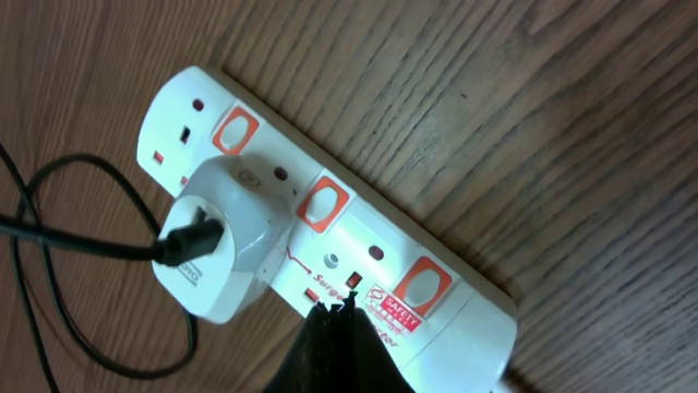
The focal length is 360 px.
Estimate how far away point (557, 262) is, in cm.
14.4
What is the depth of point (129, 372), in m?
0.284
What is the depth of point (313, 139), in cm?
17.6
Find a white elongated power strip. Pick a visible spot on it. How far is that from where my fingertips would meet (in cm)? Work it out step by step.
Where the fingertips would meet: at (345, 325), depth ≈ 9.5 cm
White elongated power strip: at (362, 250), depth ≈ 14.9 cm
Ahead = object depth − fingertip depth = 14.9 − 9.5 = 5.4 cm
Right of the fingertips ≈ 0.7 cm
Down from the fingertips ≈ -1.1 cm
Straight-line distance = √(ahead² + right² + down²) = √(5.4² + 0.7² + (-1.1)²) = 5.6 cm
